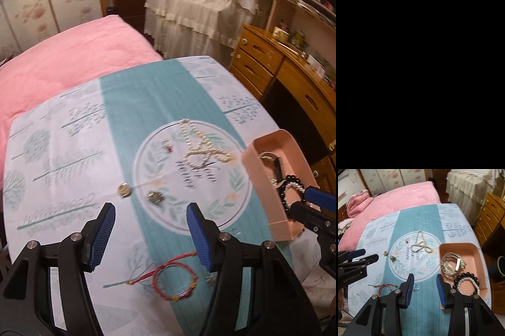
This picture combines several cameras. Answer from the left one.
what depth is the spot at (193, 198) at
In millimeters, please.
240 mm.
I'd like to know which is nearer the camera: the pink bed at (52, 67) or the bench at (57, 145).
The bench.
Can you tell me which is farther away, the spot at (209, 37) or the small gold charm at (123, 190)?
The spot at (209, 37).
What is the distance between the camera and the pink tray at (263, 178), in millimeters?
223 mm.
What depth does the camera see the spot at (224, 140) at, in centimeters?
28.5 cm.
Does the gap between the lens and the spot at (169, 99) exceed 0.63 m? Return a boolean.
False
